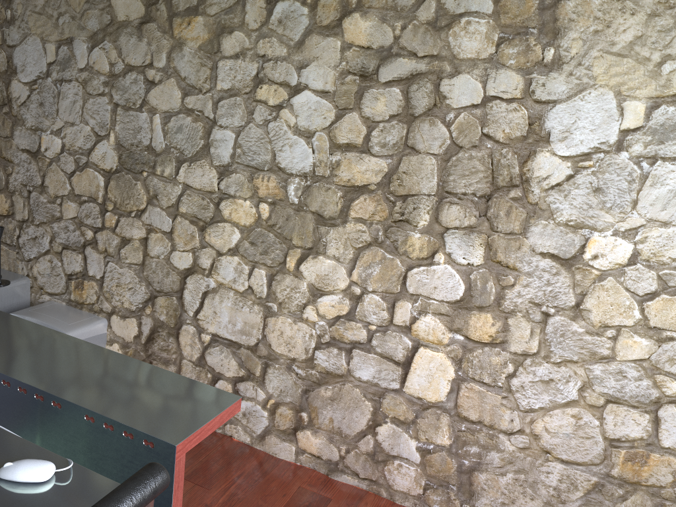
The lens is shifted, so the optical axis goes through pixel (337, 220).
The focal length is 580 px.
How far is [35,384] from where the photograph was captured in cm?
151

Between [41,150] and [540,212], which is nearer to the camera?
[540,212]

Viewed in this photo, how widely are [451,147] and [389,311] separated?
662mm

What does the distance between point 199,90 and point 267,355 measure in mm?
1156

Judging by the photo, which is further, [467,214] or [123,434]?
[467,214]

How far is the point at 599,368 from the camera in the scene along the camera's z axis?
1.95 m

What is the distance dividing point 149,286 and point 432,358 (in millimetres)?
1355

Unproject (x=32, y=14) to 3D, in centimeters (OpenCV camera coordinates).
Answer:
(-145, -97, 277)

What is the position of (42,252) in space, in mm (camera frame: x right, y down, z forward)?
(-1502, 161, 2972)

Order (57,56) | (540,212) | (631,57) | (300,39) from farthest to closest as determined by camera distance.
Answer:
(57,56), (300,39), (540,212), (631,57)

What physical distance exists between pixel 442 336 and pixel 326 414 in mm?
622

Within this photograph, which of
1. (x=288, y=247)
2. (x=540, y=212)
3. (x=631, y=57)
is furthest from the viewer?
(x=288, y=247)

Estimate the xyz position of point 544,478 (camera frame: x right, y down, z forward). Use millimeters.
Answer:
(734, 916, 2074)

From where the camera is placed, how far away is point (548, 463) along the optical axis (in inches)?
81.2

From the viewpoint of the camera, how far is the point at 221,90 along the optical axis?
2407mm

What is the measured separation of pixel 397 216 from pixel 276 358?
831mm

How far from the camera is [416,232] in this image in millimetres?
2137

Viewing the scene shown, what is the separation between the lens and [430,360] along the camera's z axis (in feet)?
7.16

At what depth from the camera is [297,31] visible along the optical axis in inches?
87.5

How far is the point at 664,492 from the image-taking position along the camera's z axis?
192 centimetres

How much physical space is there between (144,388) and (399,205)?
1080 millimetres

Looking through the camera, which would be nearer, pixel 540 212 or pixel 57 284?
pixel 540 212

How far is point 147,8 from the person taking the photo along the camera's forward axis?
250 centimetres
